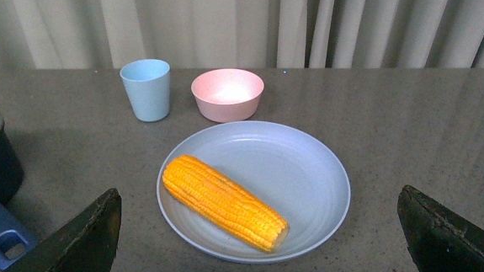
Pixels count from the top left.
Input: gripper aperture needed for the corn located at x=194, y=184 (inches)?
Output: about 1.9 in
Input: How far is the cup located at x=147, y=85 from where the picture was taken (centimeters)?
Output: about 51.0 cm
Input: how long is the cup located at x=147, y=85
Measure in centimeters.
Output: about 10.3 cm
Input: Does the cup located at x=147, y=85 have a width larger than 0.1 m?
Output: no
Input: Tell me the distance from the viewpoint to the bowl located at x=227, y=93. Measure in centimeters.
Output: about 61.3 cm
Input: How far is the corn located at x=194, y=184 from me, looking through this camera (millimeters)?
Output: about 375 mm
